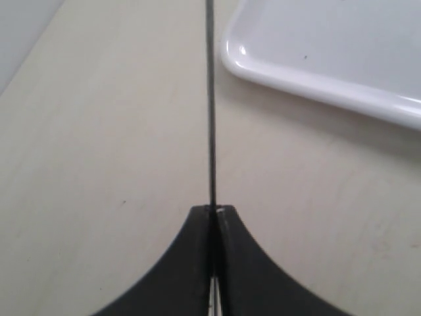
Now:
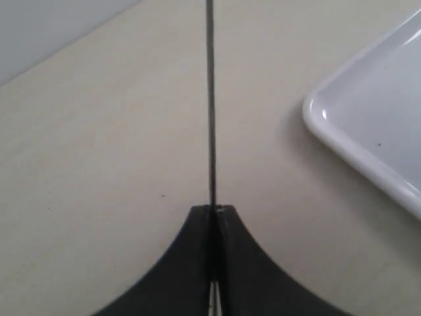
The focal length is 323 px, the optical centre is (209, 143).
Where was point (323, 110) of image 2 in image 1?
[241, 47]
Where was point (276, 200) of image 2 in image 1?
[227, 155]
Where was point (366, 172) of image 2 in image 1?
[296, 90]
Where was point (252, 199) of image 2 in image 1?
[205, 164]
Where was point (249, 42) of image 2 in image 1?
[155, 15]
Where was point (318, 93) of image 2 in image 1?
[230, 34]
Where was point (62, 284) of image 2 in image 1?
out of view
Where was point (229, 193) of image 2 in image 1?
[183, 168]
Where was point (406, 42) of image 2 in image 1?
out of view
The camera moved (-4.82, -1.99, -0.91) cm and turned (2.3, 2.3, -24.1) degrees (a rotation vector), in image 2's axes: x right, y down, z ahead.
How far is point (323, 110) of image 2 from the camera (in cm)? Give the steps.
Same point in image 1: (241, 47)
Lens distortion: small
Corrected for the turn = (241, 47) rotated by (-2.3, -2.3, 24.1) degrees = (261, 79)
Shift in x = 261 - 323 = -62 px
Pixels from centre = 261 - 209 = 52 px
Depth = (focal length × move right - pixels from centre × move ahead) / shift = (323 × (-4.82) - 52 × (-0.91)) / (-62) = (-1556.86 - (-47.32)) / (-62) = -1509.54 / (-62) = 24.3 cm
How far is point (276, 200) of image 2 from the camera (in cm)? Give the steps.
Same point in image 1: (227, 155)
Lens distortion: small
Corrected for the turn = (227, 155) rotated by (-2.3, -2.3, 24.1) degrees = (205, 171)
Shift in x = 205 - 276 = -71 px
Pixels from centre = 205 - 209 = -4 px
Depth = (focal length × move right - pixels from centre × move ahead) / shift = (323 × (-4.82) - (-4) × (-0.91)) / (-71) = (-1556.86 - 3.64) / (-71) = -1560.5 / (-71) = 22.0 cm
